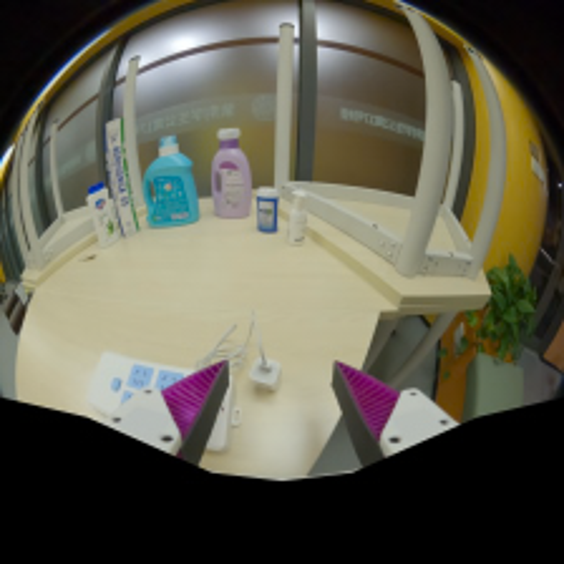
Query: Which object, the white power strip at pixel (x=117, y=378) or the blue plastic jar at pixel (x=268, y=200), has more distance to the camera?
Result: Farther: the blue plastic jar
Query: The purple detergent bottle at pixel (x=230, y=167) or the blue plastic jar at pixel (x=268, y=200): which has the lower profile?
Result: It's the blue plastic jar.
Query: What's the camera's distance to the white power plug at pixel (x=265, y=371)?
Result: That's 24 cm.
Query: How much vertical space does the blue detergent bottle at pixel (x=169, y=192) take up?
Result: It's 25 cm tall.
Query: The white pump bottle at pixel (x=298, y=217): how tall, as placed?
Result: It stands 12 cm high.
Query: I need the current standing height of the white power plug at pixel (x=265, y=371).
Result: Its top is 3 cm up.
